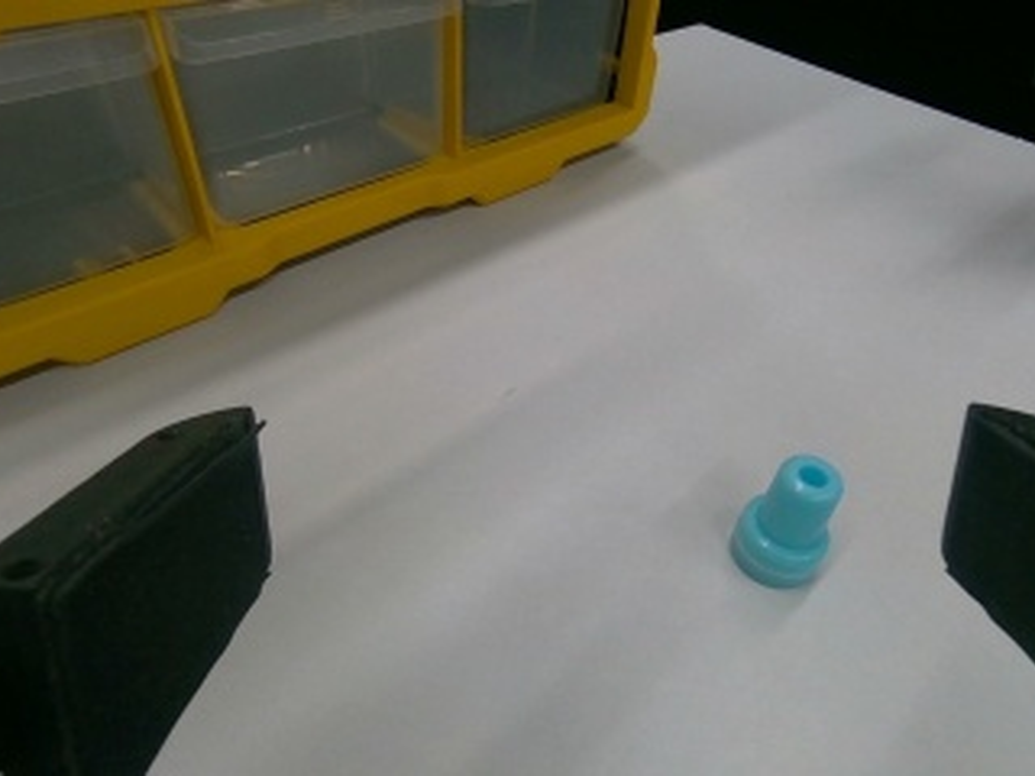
As seen in the frame, should the organizer at <114, 150> be carried up or down to reach the small blue spool?

Down

Which way, left or right, should the organizer at <114, 150> be dragged across the image to reach the small blue spool?

Right

Can you confirm whether the small blue spool is wider than 10 mm?

Yes

